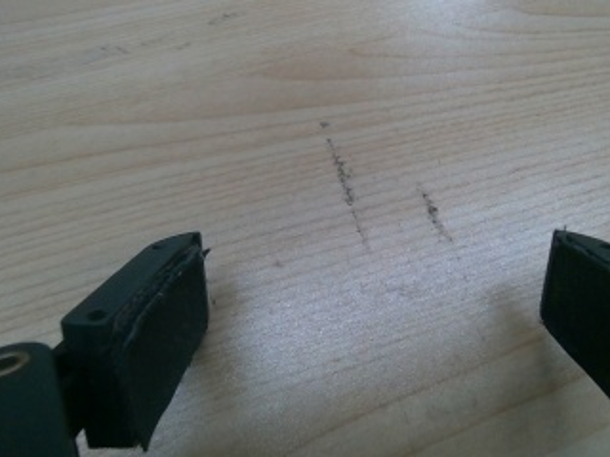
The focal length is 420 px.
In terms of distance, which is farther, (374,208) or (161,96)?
(161,96)

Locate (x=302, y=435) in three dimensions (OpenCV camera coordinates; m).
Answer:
(-0.001, 0.047, 0.095)

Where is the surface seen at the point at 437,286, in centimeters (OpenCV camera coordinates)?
(3.5, 1.5, 10.7)

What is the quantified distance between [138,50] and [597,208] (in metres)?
0.155

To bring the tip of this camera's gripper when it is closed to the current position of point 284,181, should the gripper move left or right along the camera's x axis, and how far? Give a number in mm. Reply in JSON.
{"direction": "left", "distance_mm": 22}

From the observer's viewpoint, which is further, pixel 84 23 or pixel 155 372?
pixel 84 23

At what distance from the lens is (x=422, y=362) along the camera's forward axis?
0.099m

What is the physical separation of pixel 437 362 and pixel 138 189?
0.312ft

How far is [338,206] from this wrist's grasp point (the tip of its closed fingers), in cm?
1.6

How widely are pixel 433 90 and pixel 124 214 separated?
0.335ft

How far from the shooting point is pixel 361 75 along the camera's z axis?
0.446 ft

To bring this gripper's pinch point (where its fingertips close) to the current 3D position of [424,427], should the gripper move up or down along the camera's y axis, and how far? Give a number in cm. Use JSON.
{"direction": "down", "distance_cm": 3.9}

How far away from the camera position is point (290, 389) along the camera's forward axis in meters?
0.099

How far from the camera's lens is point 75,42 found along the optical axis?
0.148m

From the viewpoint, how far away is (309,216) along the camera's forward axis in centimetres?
11.7

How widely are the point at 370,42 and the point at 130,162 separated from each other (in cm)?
8.8

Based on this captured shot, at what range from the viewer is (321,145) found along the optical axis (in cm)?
12.6

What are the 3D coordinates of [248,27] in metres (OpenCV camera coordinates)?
(-0.020, -0.071, 0.147)

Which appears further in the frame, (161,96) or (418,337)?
(161,96)

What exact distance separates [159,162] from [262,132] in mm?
32

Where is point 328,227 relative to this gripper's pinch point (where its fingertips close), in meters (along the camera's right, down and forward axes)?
(-0.010, -0.008, 0.002)

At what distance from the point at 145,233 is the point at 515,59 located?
0.429ft

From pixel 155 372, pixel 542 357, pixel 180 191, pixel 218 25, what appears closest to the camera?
pixel 155 372

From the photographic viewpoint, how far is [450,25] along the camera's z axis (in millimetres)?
143

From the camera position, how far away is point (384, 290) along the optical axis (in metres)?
0.107

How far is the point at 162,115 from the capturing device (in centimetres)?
13.3

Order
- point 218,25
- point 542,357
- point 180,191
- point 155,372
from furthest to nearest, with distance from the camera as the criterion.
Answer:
1. point 218,25
2. point 180,191
3. point 542,357
4. point 155,372
